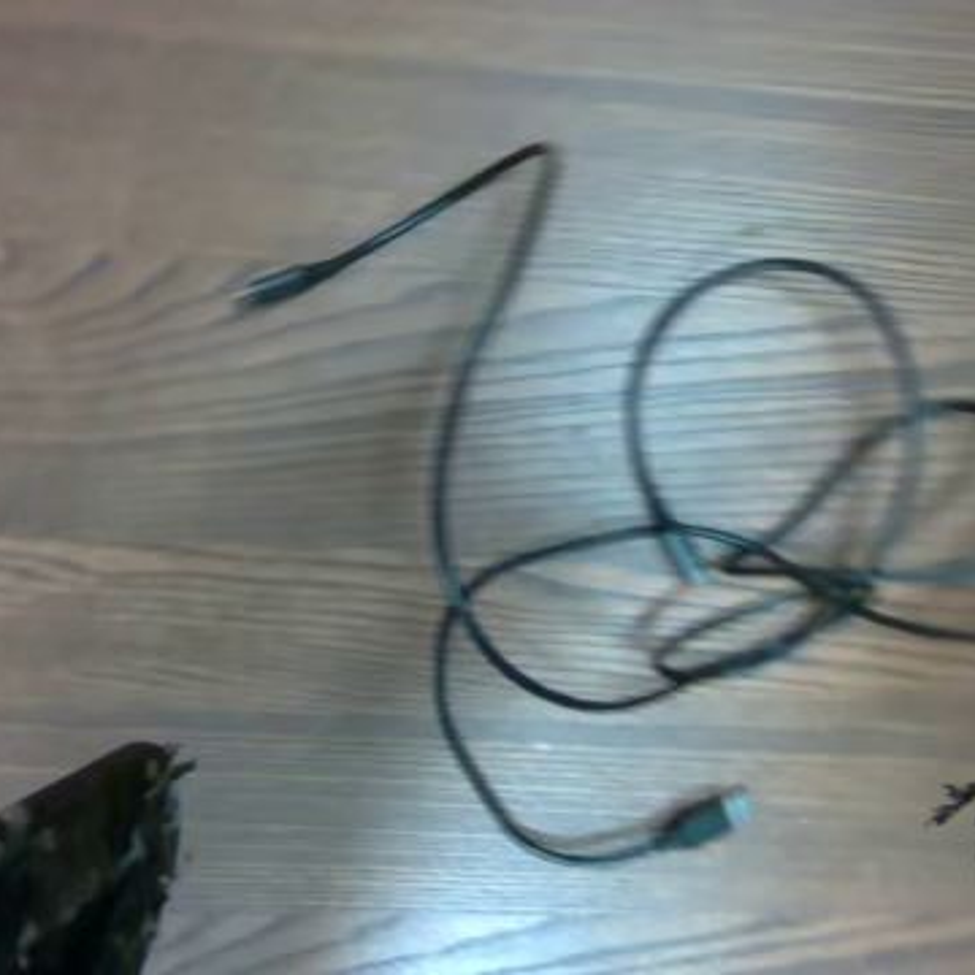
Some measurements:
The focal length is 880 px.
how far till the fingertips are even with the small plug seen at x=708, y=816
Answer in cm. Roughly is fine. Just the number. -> 22
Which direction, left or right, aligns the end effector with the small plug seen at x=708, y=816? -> right
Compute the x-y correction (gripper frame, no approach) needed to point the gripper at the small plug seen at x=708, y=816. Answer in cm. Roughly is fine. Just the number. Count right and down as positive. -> [5, 24]
